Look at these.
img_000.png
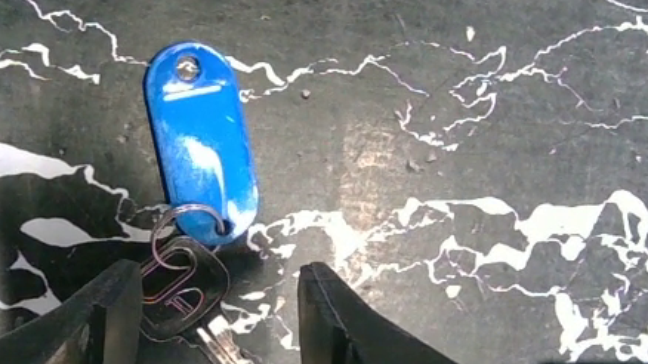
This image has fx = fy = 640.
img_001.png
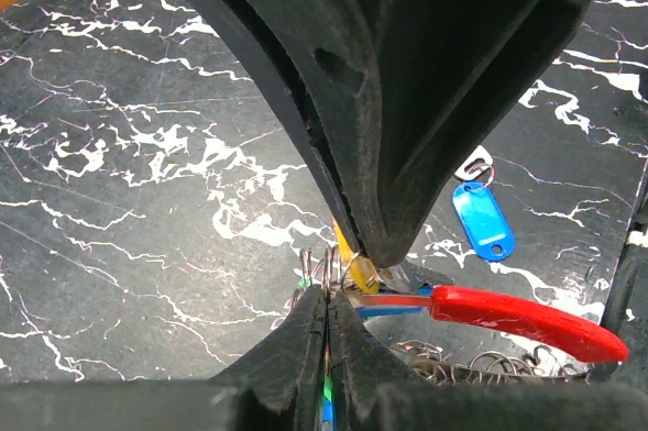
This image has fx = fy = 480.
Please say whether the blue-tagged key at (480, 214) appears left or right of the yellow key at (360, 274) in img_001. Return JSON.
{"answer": "right"}
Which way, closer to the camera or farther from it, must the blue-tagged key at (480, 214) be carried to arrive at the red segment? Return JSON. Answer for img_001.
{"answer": "closer"}
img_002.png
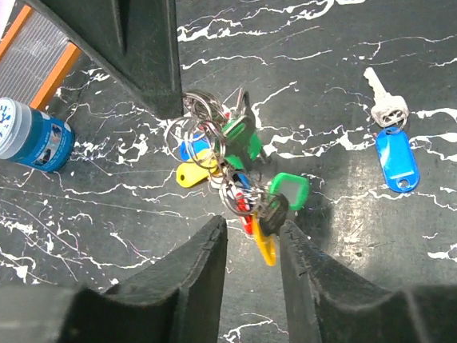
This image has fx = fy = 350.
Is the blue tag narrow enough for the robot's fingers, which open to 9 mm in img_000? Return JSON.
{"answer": false}
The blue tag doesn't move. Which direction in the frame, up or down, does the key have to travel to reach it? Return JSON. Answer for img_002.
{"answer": "up"}
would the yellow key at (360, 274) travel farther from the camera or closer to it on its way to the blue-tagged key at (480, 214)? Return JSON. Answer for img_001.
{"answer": "farther"}
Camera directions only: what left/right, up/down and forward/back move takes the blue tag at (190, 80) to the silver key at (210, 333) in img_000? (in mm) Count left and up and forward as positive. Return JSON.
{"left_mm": -4, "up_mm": -62, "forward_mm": 12}
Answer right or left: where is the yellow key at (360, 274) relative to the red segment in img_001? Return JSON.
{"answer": "left"}
